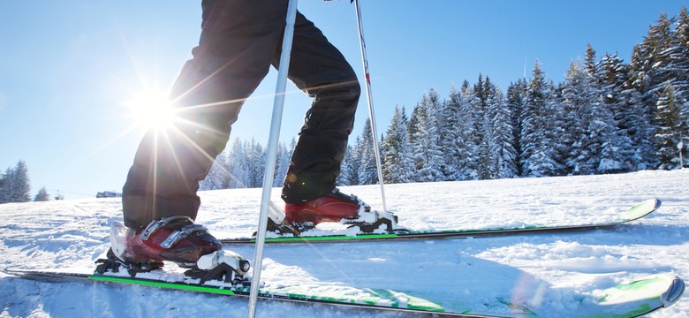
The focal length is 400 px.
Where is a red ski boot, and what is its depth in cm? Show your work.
Pixel: (338, 213)
Endpoints: (284, 209), (397, 218)
Apparent size = sqrt((397 - 284)**2 + (218 - 209)**2) = 113 px
Actual size ~ 35.5 cm
Depth = focal length * actual size / apparent size = 400 * 35.5 / 113 = 125.7 cm
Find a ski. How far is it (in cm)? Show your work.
Pixel: (460, 234)
Endpoints: (223, 241), (658, 206)
Apparent size = sqrt((658 - 223)**2 + (241 - 206)**2) = 436 px
Actual size ~ 123.6 cm
Depth = focal length * actual size / apparent size = 400 * 123.6 / 436 = 113.4 cm
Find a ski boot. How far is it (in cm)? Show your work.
Pixel: (172, 248)
Endpoints: (110, 241), (248, 262)
Apparent size = sqrt((248 - 110)**2 + (262 - 241)**2) = 140 px
Actual size ~ 30.0 cm
Depth = focal length * actual size / apparent size = 400 * 30.0 / 140 = 85.7 cm
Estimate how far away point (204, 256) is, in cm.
82.7
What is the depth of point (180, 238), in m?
0.843
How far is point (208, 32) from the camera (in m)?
0.927
